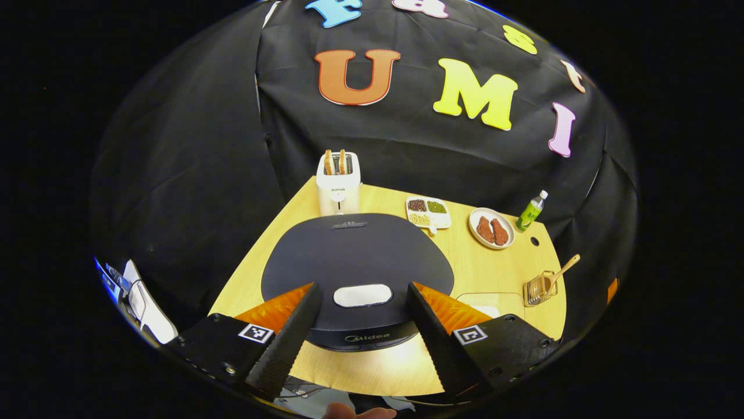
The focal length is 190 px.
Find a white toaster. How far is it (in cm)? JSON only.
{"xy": [338, 190], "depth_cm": 44.1}
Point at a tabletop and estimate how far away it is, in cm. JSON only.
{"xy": [493, 268], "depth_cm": 41.5}
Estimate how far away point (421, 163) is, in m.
0.691
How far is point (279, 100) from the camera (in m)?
0.556
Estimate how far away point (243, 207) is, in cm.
68.2
